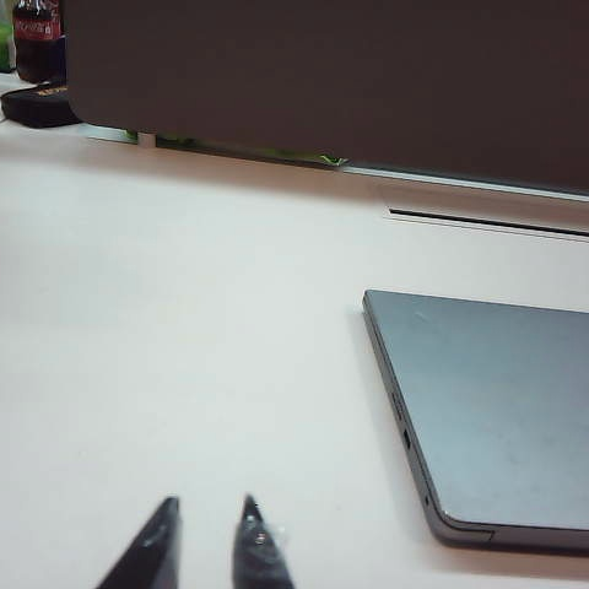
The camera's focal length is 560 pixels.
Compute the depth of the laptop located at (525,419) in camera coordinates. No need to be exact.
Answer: 350 millimeters
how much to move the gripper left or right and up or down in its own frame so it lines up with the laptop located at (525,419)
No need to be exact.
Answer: Right: 170 millimeters, then down: 158 millimeters
